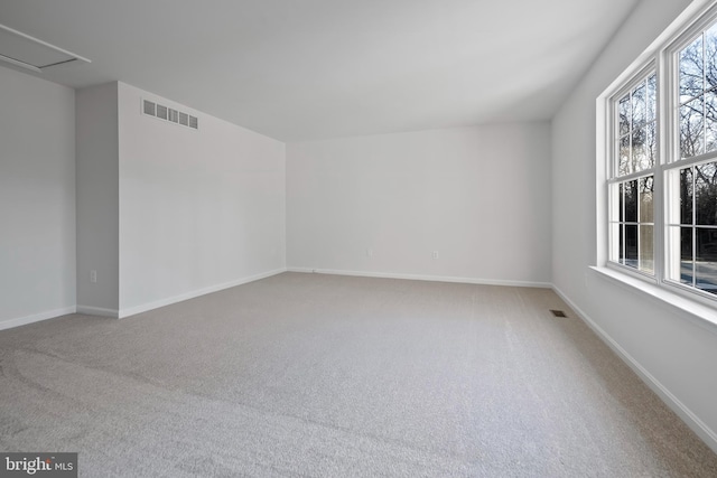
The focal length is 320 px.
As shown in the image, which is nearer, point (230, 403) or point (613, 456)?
point (613, 456)

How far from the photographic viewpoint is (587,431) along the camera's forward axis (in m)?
1.61

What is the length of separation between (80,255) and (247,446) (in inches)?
144

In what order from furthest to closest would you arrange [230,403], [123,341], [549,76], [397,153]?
1. [397,153]
2. [549,76]
3. [123,341]
4. [230,403]

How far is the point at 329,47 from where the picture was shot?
111 inches

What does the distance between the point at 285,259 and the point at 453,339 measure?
4.56 m

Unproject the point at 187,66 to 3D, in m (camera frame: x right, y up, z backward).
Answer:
(-1.72, 1.74, -3.18)

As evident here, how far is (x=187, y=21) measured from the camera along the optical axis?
244 cm

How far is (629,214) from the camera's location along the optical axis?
272 cm

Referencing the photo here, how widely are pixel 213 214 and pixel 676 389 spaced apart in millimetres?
5209

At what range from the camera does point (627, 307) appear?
2389 mm

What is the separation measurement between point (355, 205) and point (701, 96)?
480cm

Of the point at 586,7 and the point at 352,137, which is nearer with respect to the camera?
the point at 586,7

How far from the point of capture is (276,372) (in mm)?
2295

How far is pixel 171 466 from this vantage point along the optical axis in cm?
140

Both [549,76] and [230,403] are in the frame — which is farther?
[549,76]

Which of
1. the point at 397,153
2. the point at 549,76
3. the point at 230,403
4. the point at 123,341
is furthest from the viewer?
the point at 397,153

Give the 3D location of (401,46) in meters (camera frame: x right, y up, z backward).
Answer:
(0.38, 1.71, -2.81)

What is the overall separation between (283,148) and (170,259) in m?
3.39

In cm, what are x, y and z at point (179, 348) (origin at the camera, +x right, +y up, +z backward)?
(-152, -94, -270)

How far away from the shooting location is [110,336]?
298 cm

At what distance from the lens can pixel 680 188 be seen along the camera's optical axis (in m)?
2.02

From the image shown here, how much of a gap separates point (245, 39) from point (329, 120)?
7.90 ft
